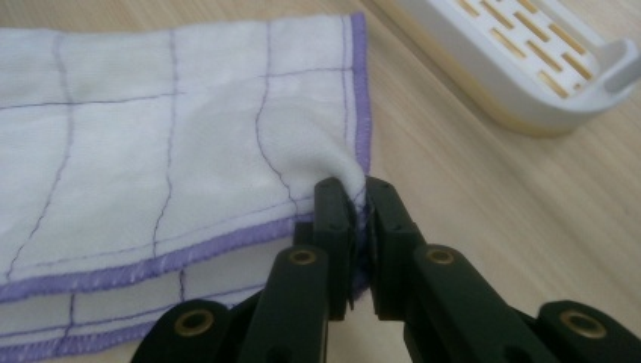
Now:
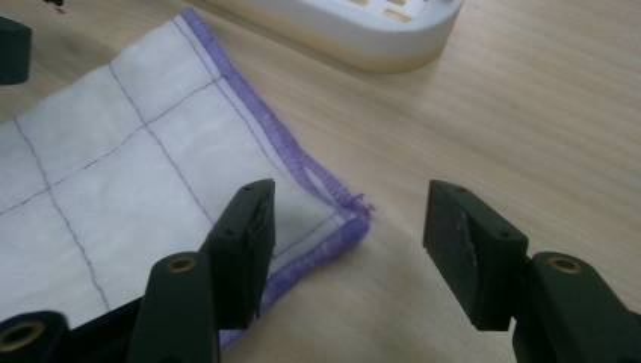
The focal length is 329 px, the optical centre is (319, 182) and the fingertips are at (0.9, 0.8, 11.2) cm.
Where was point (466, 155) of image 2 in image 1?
[562, 239]
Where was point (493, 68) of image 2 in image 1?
[619, 164]
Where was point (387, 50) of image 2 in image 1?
[528, 114]
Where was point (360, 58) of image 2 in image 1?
[498, 110]
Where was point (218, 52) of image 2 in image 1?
[361, 46]
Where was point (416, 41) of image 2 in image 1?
[562, 118]
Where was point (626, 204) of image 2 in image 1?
out of view
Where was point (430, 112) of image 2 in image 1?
[543, 186]
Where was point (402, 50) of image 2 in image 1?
[544, 121]
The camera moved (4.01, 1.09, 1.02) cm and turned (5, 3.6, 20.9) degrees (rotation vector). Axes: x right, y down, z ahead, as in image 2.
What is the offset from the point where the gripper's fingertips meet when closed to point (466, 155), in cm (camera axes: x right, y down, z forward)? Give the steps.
In image 1: (562, 239)
Lens distortion: small
Corrected for the turn = (562, 239) rotated by (-5, -3.6, -20.9) degrees = (542, 181)
Parallax in x = 542 - 466 = 76 px
Pixels from centre = 542 - 319 = 223 px
Depth = (focal length × move right - pixels from centre × move ahead) / parallax = (329 × 4.01 - 223 × 1.02) / 76 = (1319.29 - 227.46) / 76 = 1091.83 / 76 = 14.4 cm
Right of the camera = (x - centre x) × depth / focal length = (466 - 319) × 14.4 / 329 = 6.4 cm
Down from the camera = (y - centre y) × depth / focal length = (155 - 182) × 14.4 / 329 = -1.2 cm
From the fingertips = (right, down, depth) - fingertips = (6.4, -1.2, 14.4) - (0.9, 0.8, 11.2) = (5.5, -2.0, 3.2) cm
Is that point where the fingertips would close? no
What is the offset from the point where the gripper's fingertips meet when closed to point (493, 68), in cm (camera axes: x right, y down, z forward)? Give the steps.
In image 1: (619, 164)
Lens distortion: small
Corrected for the turn = (619, 164) rotated by (-5, -3.6, -20.9) degrees = (561, 97)
Parallax in x = 561 - 493 = 68 px
Pixels from centre = 561 - 319 = 242 px
Depth = (focal length × move right - pixels from centre × move ahead) / parallax = (329 × 4.01 - 242 × 1.02) / 68 = (1319.29 - 246.84) / 68 = 1072.45 / 68 = 15.8 cm
Right of the camera = (x - centre x) × depth / focal length = (493 - 319) × 15.8 / 329 = 8.4 cm
Down from the camera = (y - centre y) × depth / focal length = (68 - 182) × 15.8 / 329 = -5.5 cm
From the fingertips = (right, down, depth) - fingertips = (8.4, -5.5, 15.8) - (0.9, 0.8, 11.2) = (7.5, -6.3, 4.6) cm
Is that point where the fingertips would close? no
